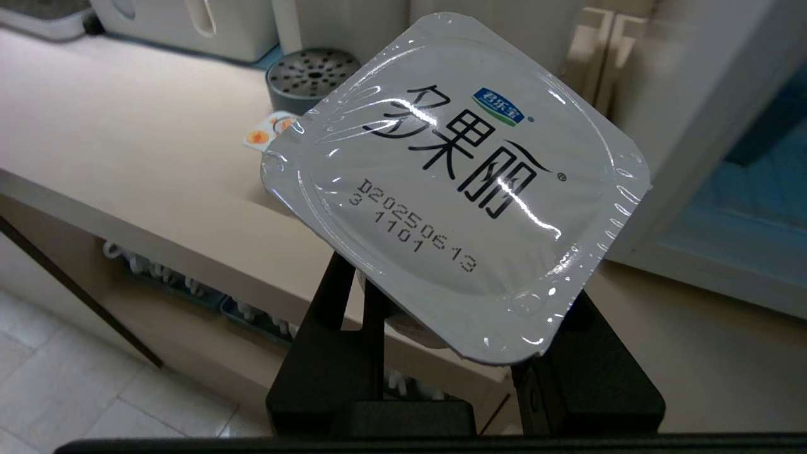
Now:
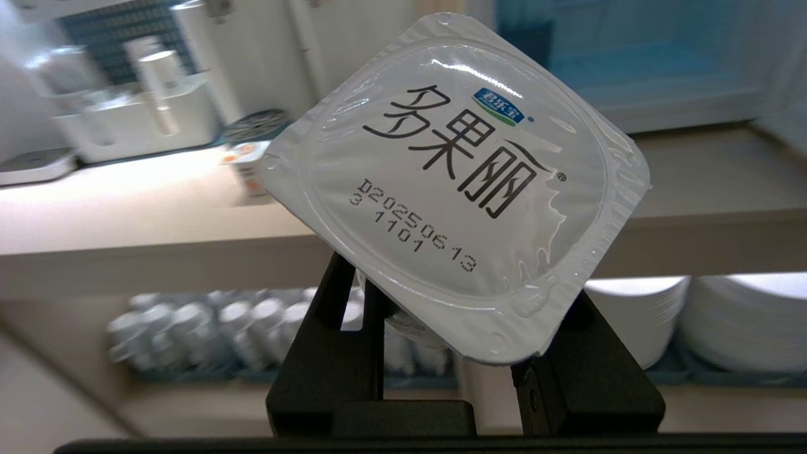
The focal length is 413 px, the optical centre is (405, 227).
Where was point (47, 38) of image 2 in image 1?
out of view
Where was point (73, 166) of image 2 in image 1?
[87, 29]
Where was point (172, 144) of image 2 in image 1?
[209, 47]
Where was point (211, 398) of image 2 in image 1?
[195, 325]
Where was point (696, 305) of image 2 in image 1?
out of view
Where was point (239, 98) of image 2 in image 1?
[304, 21]
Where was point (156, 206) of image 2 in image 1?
[159, 147]
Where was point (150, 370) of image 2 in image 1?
[141, 273]
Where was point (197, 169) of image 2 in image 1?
[227, 101]
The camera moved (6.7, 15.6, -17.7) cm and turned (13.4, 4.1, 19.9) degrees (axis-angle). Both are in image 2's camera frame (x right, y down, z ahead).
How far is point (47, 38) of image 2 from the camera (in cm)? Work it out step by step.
Same point in image 1: out of view, so can't triangulate
Depth by eye ≈ 77.6 cm
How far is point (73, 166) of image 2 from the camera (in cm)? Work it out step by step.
Same point in image 1: (87, 29)
Lens distortion: small
Corrected for the turn = (87, 29) rotated by (-13.4, -4.1, -19.9) degrees = (22, 250)
Disparity in y = 250 - 166 = 84 px
Pixels from centre = 250 - 227 = 23 px
Depth = (focal length × move down - pixels from centre × move ahead) / disparity = (413 × 15.6 - 23 × (-17.7)) / 84 = (6442.8 - (-407.1)) / 84 = 6849.9 / 84 = 81.5 cm
